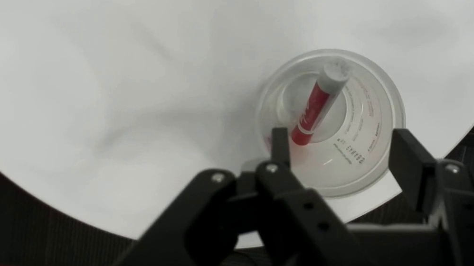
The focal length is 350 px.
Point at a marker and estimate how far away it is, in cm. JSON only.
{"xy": [335, 75], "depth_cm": 21.0}
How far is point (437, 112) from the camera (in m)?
0.326
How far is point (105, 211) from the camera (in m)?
0.332
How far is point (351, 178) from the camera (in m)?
0.227
